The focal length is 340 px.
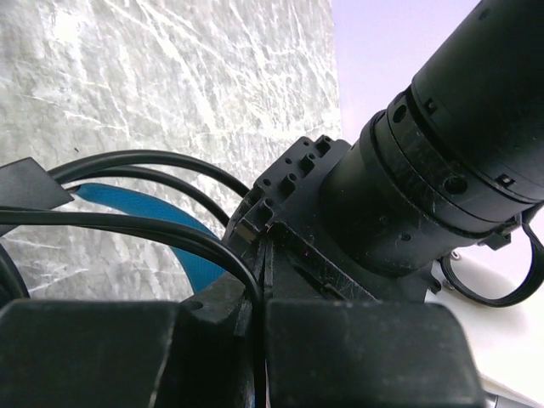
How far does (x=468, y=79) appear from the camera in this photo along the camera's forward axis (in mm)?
87

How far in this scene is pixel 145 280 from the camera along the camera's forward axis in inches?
11.85

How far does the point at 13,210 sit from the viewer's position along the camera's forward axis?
0.10 metres

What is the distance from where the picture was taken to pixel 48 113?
0.781 feet

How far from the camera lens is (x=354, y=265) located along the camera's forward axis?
132mm

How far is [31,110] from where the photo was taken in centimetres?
22.9

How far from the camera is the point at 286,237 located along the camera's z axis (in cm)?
13.1

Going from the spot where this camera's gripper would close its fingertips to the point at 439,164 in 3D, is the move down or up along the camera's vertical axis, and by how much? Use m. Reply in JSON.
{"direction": "up", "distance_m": 0.030}

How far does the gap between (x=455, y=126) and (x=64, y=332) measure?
97 millimetres

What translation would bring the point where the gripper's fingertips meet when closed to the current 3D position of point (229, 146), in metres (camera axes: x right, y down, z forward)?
(-0.054, -0.086, 0.254)

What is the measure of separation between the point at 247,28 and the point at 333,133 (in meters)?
0.29

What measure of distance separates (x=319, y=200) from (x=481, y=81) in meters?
0.07

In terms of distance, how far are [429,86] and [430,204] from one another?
36mm

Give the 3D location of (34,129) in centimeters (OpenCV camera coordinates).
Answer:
(-17.0, -5.1, 23.0)

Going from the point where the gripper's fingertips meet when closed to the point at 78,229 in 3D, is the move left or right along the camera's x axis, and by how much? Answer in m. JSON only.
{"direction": "left", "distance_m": 0.147}

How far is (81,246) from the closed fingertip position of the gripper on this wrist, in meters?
0.18

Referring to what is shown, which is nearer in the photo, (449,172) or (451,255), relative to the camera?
(449,172)

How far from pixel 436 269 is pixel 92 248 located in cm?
24.5

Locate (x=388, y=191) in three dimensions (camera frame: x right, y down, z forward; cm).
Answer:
(3.7, -0.4, 11.1)

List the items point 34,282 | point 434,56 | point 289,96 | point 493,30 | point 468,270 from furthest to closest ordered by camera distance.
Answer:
1. point 289,96
2. point 34,282
3. point 468,270
4. point 434,56
5. point 493,30

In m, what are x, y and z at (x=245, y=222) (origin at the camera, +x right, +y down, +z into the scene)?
(-0.013, 0.008, 0.129)

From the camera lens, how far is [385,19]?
2.089 feet

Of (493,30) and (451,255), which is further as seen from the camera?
(451,255)

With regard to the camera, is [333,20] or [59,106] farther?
[333,20]

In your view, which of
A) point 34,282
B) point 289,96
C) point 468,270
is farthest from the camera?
point 289,96

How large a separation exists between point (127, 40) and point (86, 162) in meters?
0.22

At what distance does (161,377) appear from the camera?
0.102ft
